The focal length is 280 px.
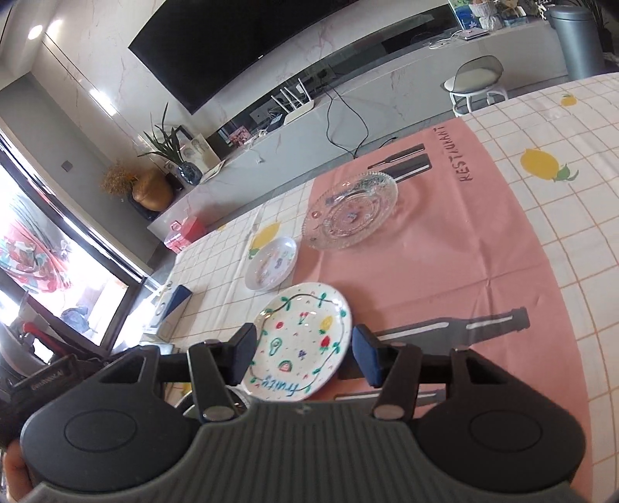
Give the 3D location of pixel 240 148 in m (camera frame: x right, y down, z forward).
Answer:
(-0.413, -0.727, 1.754)

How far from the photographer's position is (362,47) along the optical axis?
48.84 inches

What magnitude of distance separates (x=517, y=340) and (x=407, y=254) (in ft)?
0.50

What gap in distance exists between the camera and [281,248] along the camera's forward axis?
45.3cm

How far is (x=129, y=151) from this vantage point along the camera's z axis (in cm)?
197.5

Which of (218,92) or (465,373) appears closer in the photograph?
(465,373)

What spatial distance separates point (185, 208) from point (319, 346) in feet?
6.58

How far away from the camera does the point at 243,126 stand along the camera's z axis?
174.4 centimetres

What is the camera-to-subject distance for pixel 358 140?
1426mm

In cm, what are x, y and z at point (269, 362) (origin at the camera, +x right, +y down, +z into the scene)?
(-3.9, 11.4, 31.1)

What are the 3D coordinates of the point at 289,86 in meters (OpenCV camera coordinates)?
(-0.086, -1.004, 1.450)

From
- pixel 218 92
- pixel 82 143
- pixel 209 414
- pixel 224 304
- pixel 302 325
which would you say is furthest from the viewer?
pixel 82 143

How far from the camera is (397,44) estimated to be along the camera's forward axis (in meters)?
1.19

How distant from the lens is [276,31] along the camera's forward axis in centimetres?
115.3

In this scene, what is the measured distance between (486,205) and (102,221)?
2.67 m

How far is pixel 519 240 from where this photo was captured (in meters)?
0.22

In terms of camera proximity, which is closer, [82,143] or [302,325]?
[302,325]

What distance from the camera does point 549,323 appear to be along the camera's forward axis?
160mm

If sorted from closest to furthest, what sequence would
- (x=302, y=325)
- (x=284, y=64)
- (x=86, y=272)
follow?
1. (x=302, y=325)
2. (x=284, y=64)
3. (x=86, y=272)

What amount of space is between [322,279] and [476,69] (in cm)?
107.8

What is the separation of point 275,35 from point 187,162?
42.65 inches

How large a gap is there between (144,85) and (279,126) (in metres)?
1.07
